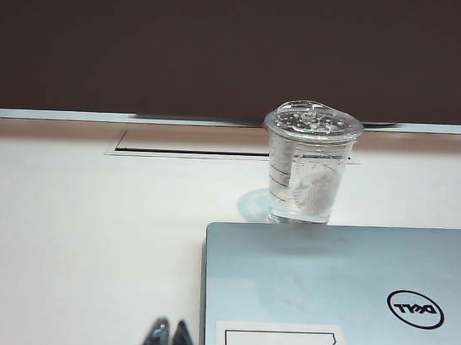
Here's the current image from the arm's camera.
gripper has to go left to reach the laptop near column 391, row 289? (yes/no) no
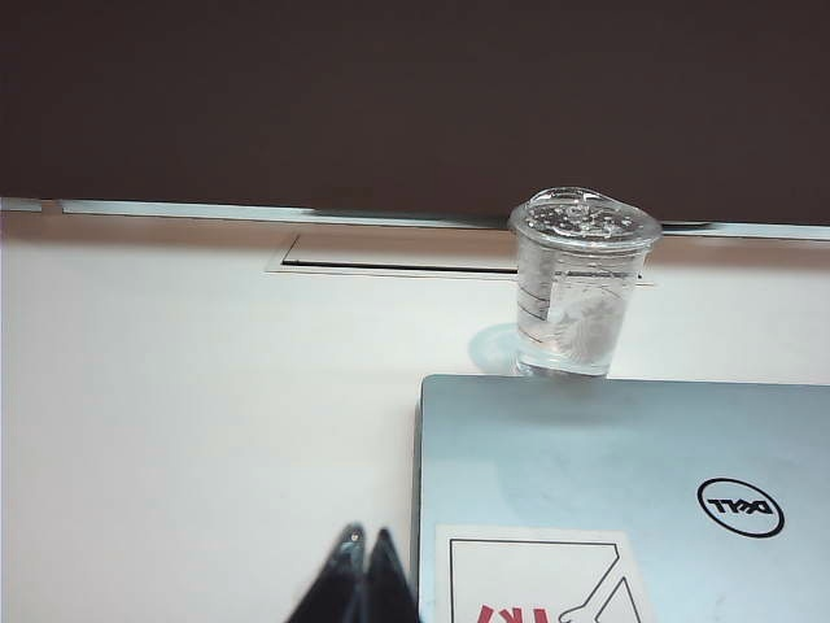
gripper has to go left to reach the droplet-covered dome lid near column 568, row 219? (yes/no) no
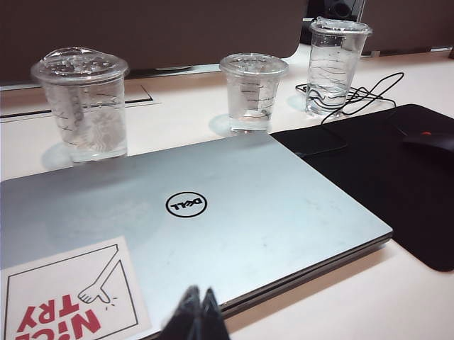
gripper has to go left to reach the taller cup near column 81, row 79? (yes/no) yes
